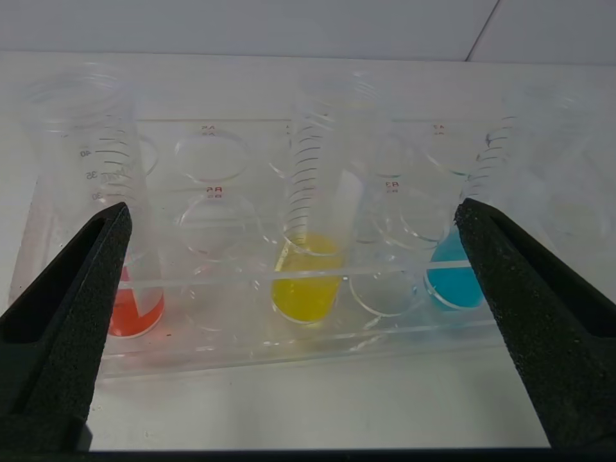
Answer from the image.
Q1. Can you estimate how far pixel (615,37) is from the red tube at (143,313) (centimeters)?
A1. 48.5 centimetres

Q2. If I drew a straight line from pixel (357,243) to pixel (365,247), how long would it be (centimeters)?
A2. 0.5 centimetres

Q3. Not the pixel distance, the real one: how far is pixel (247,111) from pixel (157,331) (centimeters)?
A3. 18.0 centimetres

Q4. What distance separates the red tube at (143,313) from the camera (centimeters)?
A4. 16.4 centimetres

